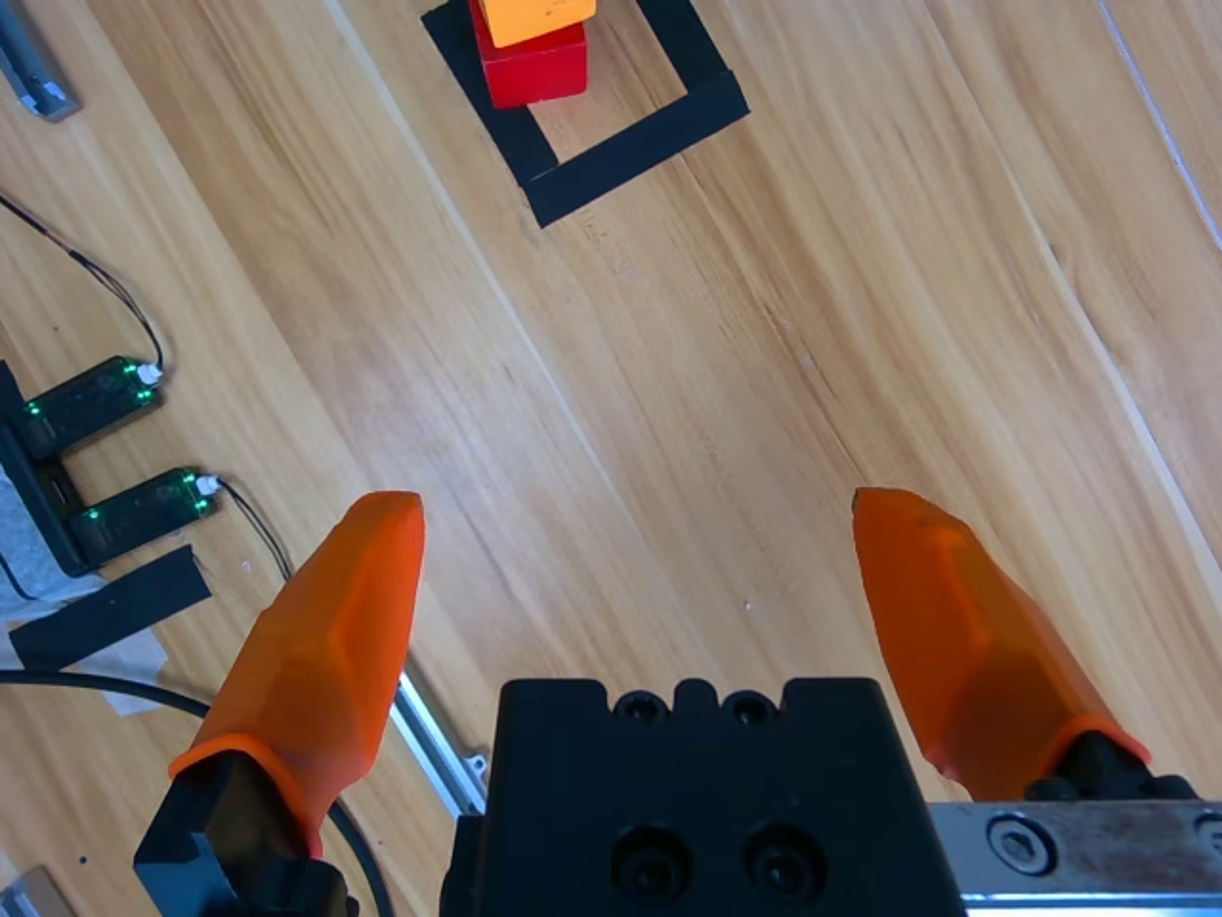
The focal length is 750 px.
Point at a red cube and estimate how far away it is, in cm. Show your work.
Location: (545, 67)
Opposite edges: (481, 56), (584, 37)
Size in pixels = sqrt((584 - 481)^2 + (56 - 37)^2) = 105 px
Actual size: about 3.9 cm
Distance from the camera = focal length * actual size / size in pixels = 750 * 3.9 / 105 = 27.9 cm
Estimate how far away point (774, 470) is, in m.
0.328
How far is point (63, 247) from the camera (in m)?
0.315
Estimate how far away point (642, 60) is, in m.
0.316
